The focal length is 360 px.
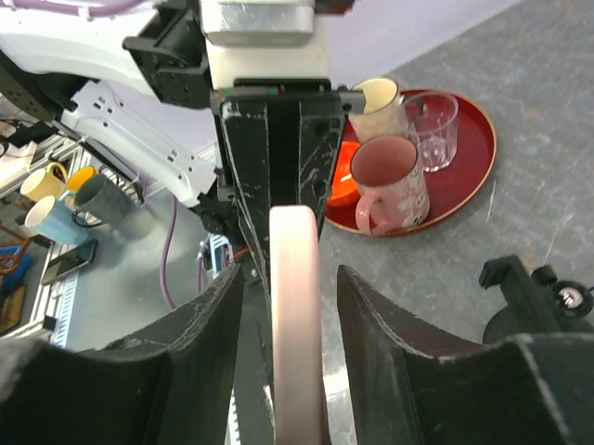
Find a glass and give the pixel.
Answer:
(432, 130)

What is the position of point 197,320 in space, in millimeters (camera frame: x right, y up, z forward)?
(-25, -24, 90)

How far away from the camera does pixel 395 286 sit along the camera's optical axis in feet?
1.600

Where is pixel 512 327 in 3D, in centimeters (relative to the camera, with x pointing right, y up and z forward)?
(23.4, -11.3, 38.7)

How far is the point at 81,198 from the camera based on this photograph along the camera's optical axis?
2.669 ft

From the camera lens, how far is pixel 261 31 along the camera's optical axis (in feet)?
0.465

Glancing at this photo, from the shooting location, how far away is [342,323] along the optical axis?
0.135 m

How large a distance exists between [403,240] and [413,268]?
0.046m

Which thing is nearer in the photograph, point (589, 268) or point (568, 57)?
point (589, 268)

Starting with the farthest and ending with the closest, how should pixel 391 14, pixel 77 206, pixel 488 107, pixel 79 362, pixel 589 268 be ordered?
1. pixel 77 206
2. pixel 391 14
3. pixel 488 107
4. pixel 589 268
5. pixel 79 362

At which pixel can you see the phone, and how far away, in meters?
[69, 261], 0.822 meters

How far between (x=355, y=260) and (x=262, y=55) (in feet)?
1.324

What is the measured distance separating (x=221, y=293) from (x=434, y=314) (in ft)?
1.312

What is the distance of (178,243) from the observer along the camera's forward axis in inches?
28.19

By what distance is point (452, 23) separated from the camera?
74.4 centimetres

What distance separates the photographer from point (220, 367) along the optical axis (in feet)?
0.341

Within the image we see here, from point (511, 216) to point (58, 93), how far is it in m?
0.570

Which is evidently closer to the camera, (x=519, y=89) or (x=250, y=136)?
(x=250, y=136)

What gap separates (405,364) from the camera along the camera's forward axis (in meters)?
0.063
